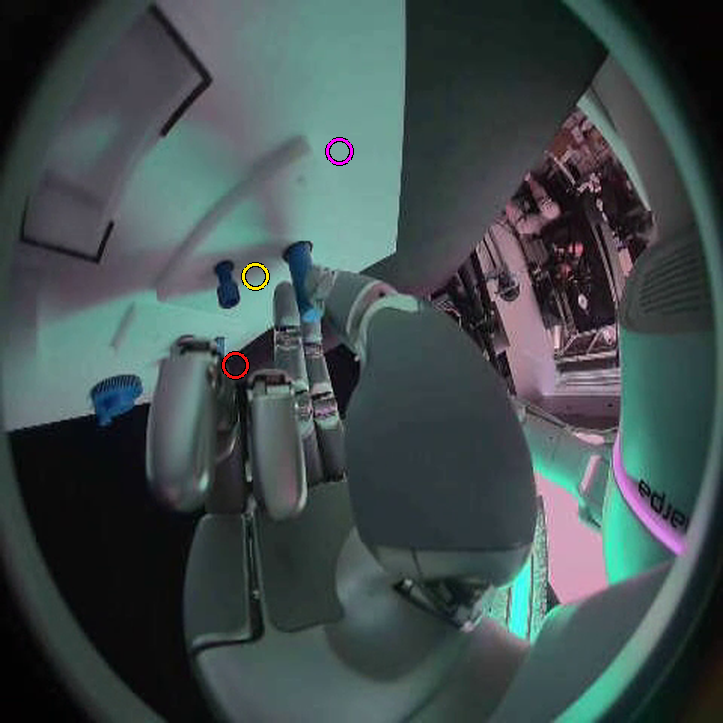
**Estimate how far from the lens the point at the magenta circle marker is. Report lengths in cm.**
It's roughly 8.1 centimeters from the lens.

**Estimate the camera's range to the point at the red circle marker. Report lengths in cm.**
30.1 centimeters from the camera.

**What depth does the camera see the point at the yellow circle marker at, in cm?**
I'd say 13.3 centimeters.

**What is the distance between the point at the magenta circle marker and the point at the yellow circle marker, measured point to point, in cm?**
Around 9.0 centimeters.

